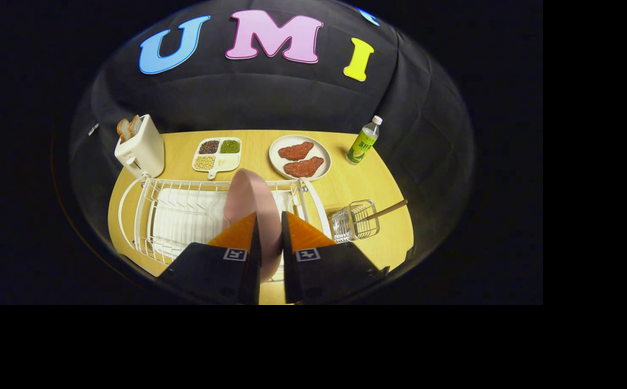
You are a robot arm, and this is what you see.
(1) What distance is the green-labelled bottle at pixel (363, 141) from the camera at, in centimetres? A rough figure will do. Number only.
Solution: 37
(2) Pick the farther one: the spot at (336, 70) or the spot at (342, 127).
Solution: spot at (342, 127)
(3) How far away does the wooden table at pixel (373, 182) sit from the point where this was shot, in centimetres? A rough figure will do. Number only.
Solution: 39
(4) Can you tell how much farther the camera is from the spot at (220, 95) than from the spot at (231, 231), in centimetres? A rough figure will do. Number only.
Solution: 35
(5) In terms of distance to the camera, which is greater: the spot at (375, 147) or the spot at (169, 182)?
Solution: spot at (375, 147)
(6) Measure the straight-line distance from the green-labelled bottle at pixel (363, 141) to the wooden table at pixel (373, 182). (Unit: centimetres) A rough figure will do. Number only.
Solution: 17
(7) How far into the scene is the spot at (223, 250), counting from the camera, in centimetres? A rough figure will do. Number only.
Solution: 6
